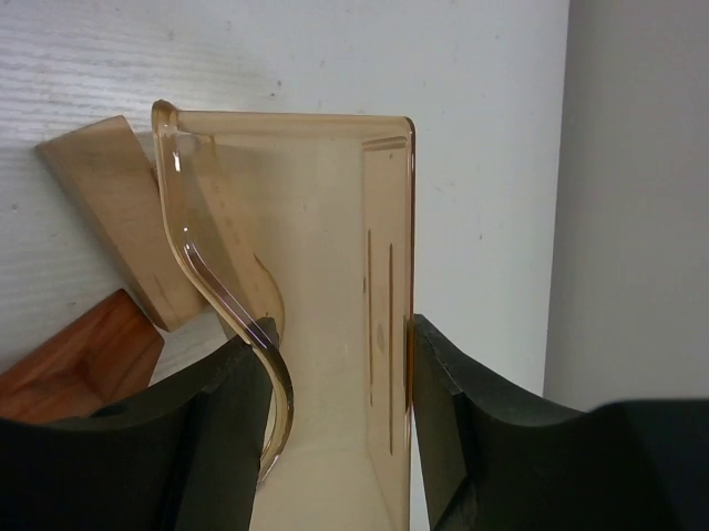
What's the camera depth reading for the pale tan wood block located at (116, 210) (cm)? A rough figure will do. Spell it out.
fifteen centimetres
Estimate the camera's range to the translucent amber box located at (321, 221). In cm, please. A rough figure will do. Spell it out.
seventeen centimetres
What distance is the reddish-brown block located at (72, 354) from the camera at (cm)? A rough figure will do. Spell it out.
fourteen centimetres
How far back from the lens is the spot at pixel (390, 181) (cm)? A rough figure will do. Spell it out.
seventeen centimetres
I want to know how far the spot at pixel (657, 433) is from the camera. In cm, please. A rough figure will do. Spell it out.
three centimetres
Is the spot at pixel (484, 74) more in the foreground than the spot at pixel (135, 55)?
no
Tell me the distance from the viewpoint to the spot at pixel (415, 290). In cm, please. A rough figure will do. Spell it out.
thirty centimetres
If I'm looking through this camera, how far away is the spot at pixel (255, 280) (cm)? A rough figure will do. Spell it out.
sixteen centimetres
